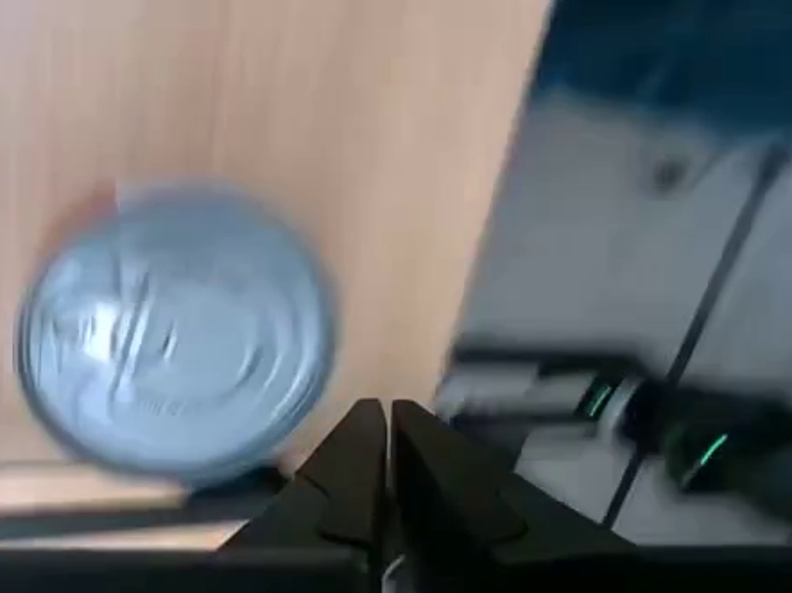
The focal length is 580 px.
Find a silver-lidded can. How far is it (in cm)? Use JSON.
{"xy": [174, 335], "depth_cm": 15.3}
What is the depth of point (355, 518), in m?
0.06
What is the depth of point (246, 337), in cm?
16.2
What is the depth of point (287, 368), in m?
0.17
